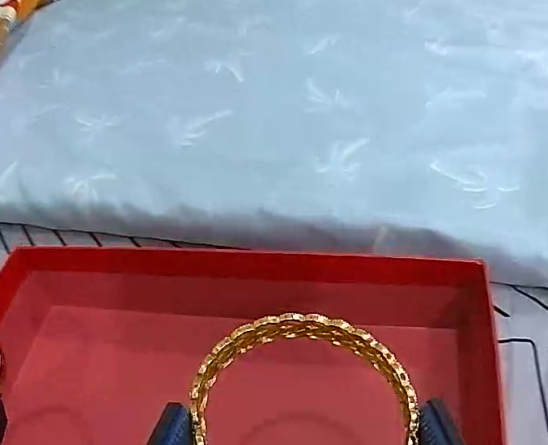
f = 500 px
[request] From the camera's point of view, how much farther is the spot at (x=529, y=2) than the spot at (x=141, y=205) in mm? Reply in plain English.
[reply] About 190 mm further away.
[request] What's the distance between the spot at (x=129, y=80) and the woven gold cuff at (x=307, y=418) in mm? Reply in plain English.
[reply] Best guess: 312 mm.
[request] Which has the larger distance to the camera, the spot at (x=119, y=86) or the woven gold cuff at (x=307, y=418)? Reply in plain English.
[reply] The spot at (x=119, y=86) lies farther out.
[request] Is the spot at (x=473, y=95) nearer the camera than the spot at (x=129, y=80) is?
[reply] Yep.
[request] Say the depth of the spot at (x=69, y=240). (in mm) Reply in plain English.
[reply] Close to 315 mm.
